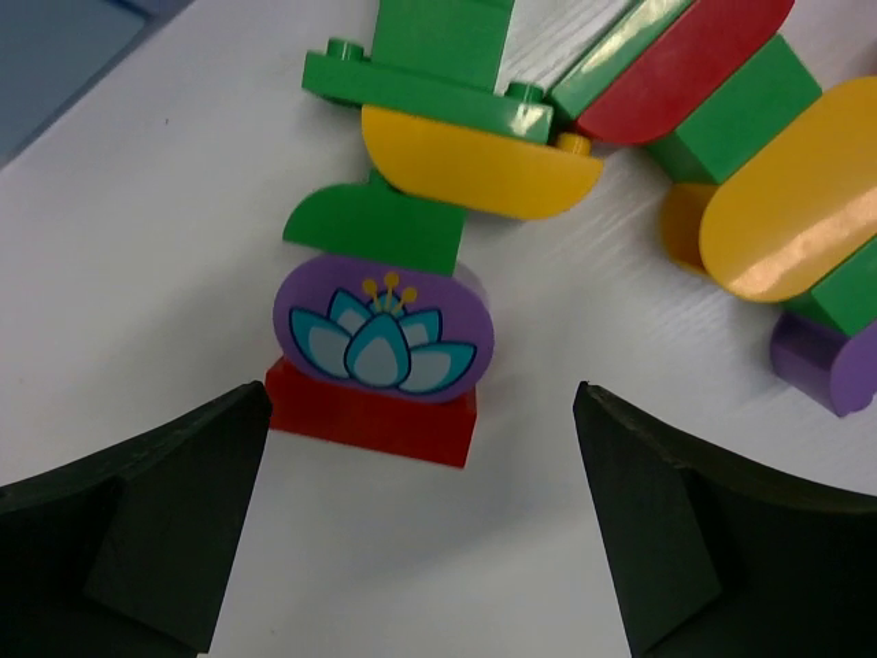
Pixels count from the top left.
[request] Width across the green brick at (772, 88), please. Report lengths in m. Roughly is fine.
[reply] 0.02 m
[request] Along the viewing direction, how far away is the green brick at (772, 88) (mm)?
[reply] 130 mm
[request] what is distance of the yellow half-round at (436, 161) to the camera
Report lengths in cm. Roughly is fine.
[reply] 14 cm
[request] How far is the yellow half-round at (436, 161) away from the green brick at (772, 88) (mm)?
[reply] 84 mm
